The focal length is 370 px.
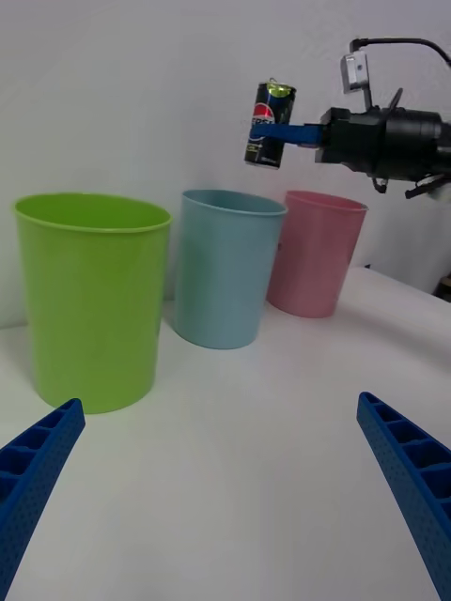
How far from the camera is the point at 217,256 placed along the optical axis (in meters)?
0.478

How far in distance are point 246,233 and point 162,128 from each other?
8.64 inches

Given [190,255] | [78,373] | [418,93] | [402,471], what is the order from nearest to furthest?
[402,471] < [78,373] < [190,255] < [418,93]

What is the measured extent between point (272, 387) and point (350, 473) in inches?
5.61

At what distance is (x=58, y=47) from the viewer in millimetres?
423

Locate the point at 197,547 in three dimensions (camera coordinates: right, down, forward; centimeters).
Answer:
(-2.1, 19.7, 29.3)

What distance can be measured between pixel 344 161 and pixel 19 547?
408mm

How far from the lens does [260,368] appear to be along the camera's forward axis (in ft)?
1.700

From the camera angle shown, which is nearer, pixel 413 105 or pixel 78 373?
pixel 78 373

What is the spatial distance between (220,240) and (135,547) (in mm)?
332

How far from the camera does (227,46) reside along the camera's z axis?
53.4cm

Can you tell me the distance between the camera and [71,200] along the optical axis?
1.396 feet

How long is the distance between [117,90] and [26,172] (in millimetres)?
158

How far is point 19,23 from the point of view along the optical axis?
39.5 cm

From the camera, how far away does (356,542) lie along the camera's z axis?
0.316 metres

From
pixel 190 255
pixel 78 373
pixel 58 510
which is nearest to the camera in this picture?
pixel 58 510

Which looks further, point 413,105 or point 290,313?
point 413,105

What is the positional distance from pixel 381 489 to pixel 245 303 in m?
0.273

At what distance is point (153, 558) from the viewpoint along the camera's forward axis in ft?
0.930

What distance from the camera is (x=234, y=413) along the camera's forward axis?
1.411 feet

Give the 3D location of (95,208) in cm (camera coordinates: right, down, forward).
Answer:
(-15.5, -11.3, 44.3)

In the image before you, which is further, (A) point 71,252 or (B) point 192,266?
(B) point 192,266

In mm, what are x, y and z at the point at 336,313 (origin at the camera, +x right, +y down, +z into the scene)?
(220, 21, 721)
